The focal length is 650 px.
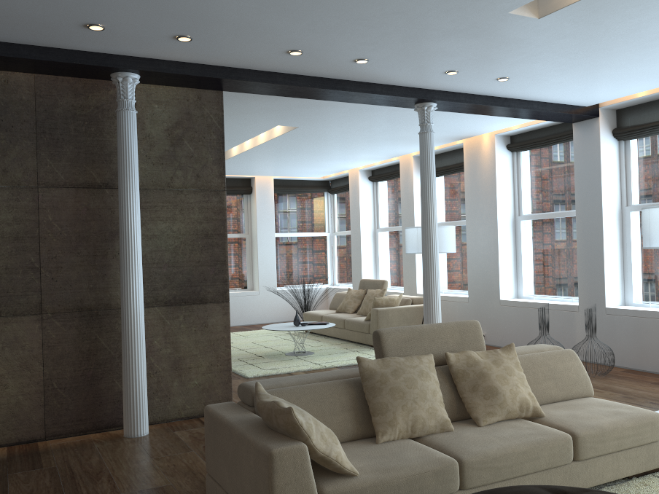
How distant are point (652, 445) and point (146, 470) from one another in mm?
3212

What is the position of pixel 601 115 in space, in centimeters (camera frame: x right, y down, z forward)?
(318, -153, 748)

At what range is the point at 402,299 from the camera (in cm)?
978

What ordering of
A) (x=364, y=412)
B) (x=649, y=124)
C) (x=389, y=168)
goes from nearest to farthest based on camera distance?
(x=364, y=412), (x=649, y=124), (x=389, y=168)

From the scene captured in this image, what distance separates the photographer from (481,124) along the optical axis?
8.29m

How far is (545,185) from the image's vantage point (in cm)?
872

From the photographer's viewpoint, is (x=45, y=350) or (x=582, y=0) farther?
(x=45, y=350)

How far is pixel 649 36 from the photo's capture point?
493 centimetres

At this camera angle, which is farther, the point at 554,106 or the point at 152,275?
the point at 554,106

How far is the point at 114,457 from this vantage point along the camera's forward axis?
15.3 feet

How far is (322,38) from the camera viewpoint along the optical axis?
479 centimetres

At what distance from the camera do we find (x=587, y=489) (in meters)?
2.77

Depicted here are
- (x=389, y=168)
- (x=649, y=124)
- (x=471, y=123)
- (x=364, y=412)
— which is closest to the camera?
(x=364, y=412)

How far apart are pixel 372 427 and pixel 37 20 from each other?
3360 mm

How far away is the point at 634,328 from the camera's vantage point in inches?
280

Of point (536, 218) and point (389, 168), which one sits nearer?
point (536, 218)

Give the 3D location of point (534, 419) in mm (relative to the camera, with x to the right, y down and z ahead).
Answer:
(1230, 1033, 3846)

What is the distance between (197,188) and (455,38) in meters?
2.53

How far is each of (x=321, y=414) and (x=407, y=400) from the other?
48 centimetres

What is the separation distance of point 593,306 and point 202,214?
4.22 m

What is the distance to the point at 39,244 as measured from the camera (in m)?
5.16

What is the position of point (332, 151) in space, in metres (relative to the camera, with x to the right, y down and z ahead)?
(0.05, -1.50, 10.18)

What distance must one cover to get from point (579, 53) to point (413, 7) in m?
1.87
